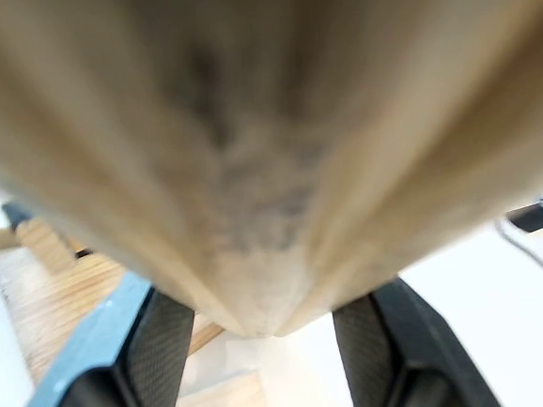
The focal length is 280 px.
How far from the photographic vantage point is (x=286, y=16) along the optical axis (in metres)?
0.032

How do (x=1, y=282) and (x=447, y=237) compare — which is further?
(x=1, y=282)

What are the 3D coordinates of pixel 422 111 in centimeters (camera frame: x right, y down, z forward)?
(2.0, -1.2, 3.9)

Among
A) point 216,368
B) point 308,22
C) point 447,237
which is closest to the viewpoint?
point 308,22

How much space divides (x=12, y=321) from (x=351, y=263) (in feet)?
0.757

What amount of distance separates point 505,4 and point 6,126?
0.063 metres

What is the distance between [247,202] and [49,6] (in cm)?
3.3

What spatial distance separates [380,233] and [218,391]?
0.605 feet

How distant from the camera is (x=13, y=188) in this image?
0.145ft

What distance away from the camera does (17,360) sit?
167 mm

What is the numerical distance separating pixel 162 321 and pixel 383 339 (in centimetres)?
5.1

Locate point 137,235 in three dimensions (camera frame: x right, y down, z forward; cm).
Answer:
(-2.5, 0.6, 5.3)

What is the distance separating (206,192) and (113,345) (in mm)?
37

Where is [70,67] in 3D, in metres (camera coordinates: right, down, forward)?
(-0.024, -0.016, 0.035)

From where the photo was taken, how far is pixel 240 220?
0.050 metres

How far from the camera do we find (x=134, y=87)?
36 mm

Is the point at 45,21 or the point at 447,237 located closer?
the point at 45,21

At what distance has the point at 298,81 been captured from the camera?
0.036 m

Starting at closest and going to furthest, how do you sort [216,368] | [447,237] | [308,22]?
[308,22]
[447,237]
[216,368]

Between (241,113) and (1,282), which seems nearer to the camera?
(241,113)

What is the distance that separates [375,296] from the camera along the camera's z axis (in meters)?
0.065

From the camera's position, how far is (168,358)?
0.227 feet

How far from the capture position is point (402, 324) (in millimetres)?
59
